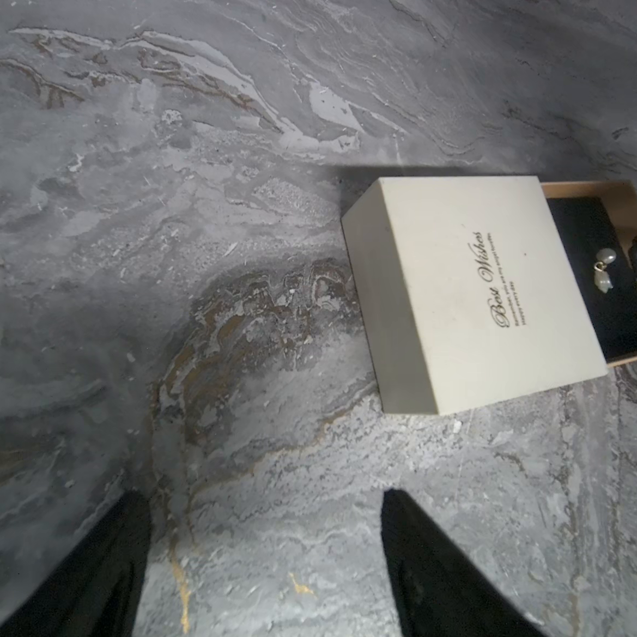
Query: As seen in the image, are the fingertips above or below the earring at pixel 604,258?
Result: below
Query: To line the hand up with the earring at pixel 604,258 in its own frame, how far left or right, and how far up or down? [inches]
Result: right: 7.0 inches; up: 0.9 inches
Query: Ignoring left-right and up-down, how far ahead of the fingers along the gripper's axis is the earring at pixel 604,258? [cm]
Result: ~12.1 centimetres
